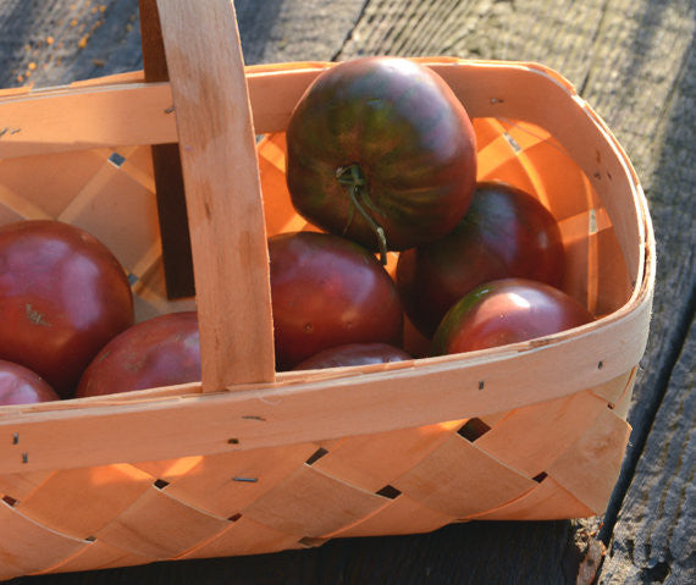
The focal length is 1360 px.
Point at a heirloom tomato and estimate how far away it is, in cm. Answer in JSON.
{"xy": [380, 154], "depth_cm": 55.7}
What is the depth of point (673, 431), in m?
0.58
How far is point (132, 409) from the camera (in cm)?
44.2
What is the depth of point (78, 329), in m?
0.55
